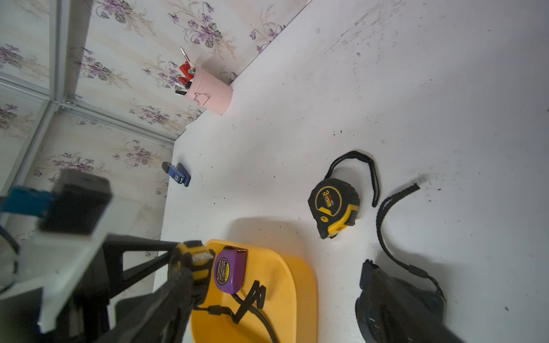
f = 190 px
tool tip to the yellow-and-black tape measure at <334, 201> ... 0.166 m
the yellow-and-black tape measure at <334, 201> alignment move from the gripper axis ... right by 0.072 m and down by 0.054 m
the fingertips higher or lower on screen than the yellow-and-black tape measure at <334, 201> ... lower
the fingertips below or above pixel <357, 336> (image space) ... above
